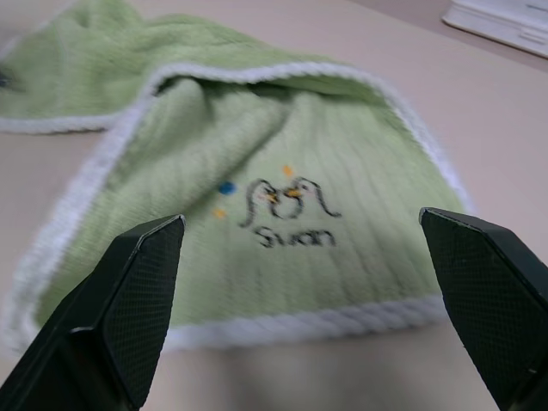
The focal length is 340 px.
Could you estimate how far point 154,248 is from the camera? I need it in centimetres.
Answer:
Roughly 7.9 cm.
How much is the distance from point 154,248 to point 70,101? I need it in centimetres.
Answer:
~20.8 cm
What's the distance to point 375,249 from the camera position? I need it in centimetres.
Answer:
16.5 cm.
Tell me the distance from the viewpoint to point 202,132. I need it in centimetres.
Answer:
Approximately 19.8 cm.
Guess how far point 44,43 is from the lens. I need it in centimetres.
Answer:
About 28.4 cm from the camera.
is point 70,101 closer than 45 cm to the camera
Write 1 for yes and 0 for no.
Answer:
1
